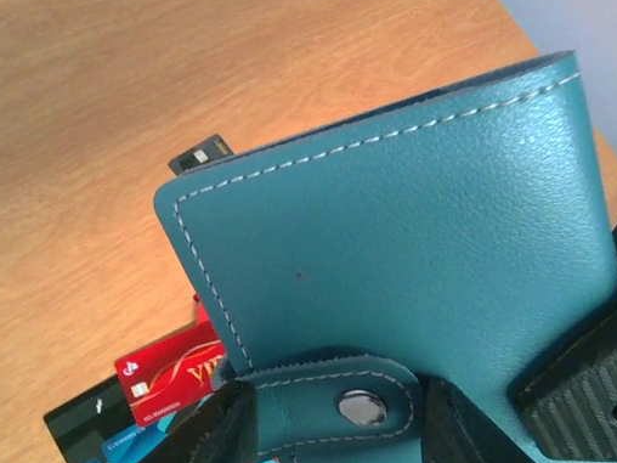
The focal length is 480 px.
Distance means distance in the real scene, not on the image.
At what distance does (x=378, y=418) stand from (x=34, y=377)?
34.6cm

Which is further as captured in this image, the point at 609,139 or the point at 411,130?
the point at 609,139

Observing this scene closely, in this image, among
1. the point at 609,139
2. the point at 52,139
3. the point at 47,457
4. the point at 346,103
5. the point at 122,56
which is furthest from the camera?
the point at 609,139

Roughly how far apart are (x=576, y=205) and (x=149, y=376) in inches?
14.14

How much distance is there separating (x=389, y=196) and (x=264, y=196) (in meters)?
0.021

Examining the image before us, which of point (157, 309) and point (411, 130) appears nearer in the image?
point (411, 130)

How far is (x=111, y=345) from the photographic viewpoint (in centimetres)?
37.3

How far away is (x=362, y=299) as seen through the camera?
0.085m

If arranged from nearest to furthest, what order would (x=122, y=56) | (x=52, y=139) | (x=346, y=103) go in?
(x=52, y=139) → (x=122, y=56) → (x=346, y=103)

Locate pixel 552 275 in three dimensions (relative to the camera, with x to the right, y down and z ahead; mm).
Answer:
(42, 8, 79)

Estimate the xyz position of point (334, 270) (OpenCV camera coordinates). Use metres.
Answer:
(0.005, 0.007, 0.084)

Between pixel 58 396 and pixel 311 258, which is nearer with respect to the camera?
pixel 311 258

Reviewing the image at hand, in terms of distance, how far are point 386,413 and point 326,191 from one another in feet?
0.146

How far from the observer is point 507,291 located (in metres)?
0.081

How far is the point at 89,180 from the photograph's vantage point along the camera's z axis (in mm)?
404

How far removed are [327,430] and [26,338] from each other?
34.1 cm

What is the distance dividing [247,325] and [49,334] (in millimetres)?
334

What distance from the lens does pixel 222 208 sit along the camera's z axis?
83 mm

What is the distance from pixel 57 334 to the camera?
1.201 feet

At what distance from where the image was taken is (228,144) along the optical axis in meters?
0.447

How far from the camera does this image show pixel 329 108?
19.18 inches

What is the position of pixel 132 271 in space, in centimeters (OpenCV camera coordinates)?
(-14.2, 3.3, 39.3)

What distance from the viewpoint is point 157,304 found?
1.283ft
